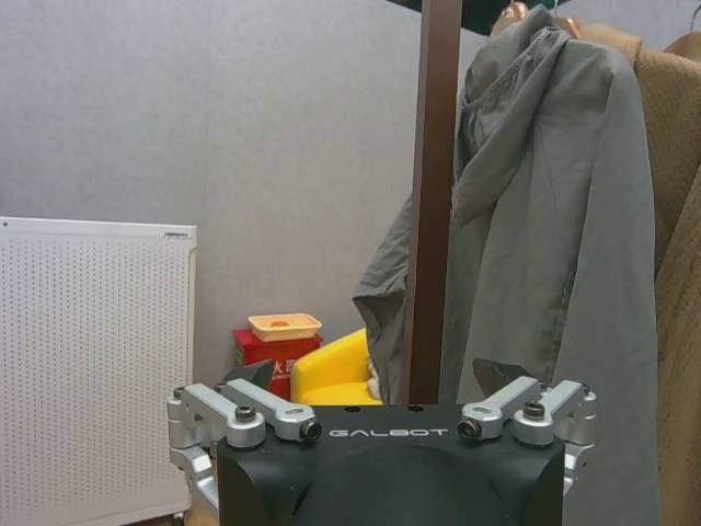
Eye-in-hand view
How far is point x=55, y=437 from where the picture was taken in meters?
Roughly 1.17 m.
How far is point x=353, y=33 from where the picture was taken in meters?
Roughly 1.97 m.
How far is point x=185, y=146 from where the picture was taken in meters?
Roughly 1.64 m.
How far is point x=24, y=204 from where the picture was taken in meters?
Roughly 1.38 m.
